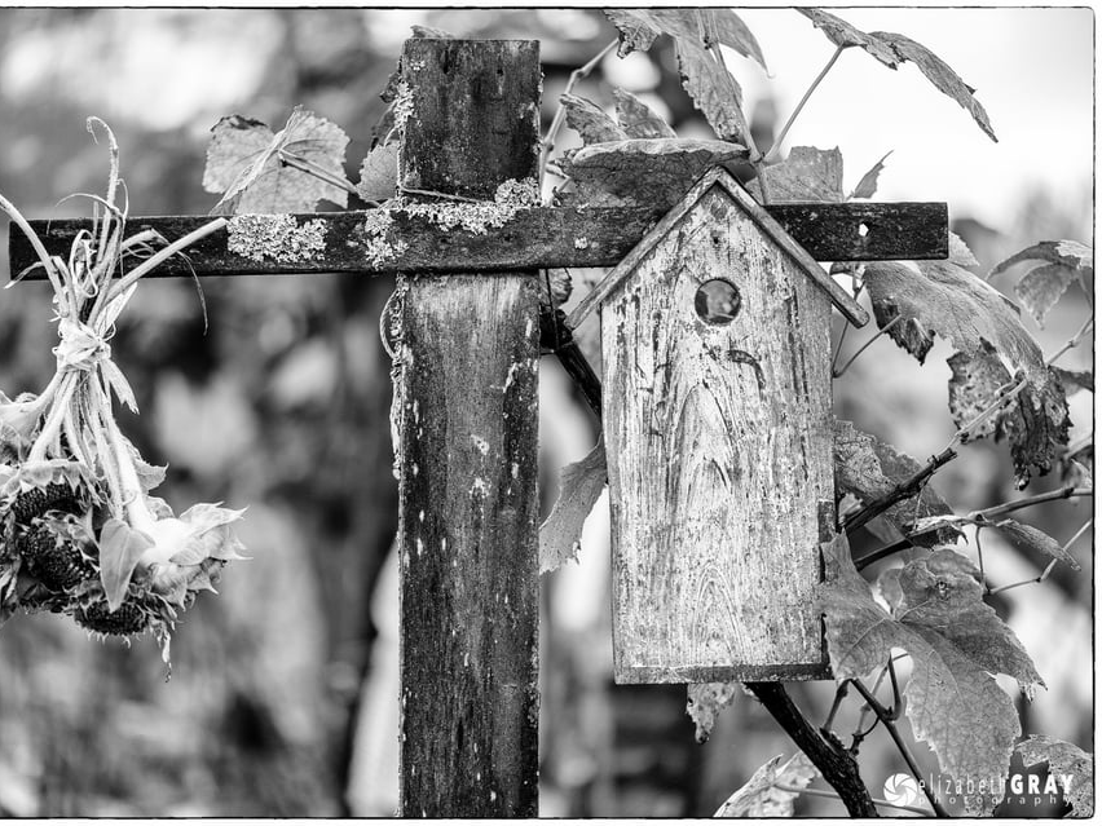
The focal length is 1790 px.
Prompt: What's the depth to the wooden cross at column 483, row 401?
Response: Looks like 114.2 centimetres.

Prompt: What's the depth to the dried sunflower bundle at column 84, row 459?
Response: Looks like 110.3 centimetres.

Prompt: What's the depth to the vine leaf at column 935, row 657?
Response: Looks like 112.7 centimetres.

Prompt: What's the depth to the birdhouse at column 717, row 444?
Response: Looks like 113.7 centimetres.

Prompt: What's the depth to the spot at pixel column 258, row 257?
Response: Looks like 115.6 centimetres.

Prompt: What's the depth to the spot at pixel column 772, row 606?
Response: Looks like 112.9 centimetres.

